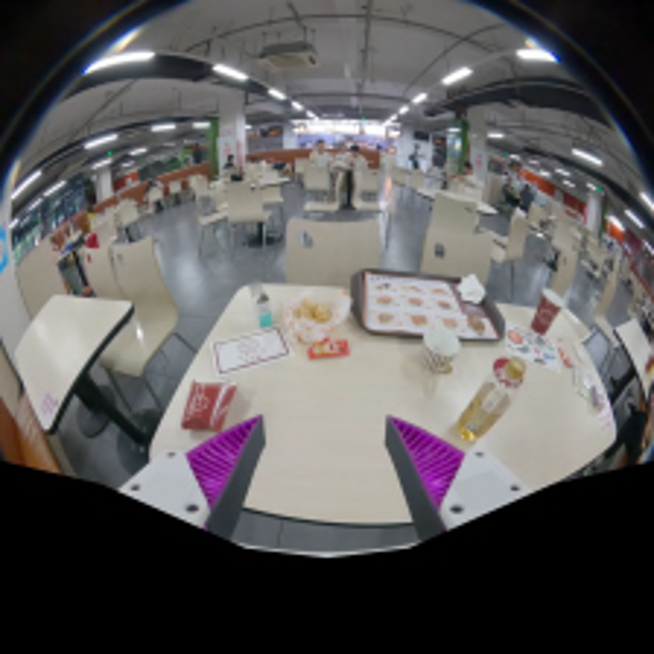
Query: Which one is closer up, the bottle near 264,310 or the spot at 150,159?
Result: The bottle near 264,310.
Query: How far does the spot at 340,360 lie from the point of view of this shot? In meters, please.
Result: Approx. 0.524 m.
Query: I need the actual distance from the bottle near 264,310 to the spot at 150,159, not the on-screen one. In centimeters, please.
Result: Approx. 791.4 cm.
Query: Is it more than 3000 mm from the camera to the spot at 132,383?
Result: Nope.
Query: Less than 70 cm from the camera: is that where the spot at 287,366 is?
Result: Yep.
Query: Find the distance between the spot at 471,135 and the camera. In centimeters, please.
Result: Approx. 421.8 cm.
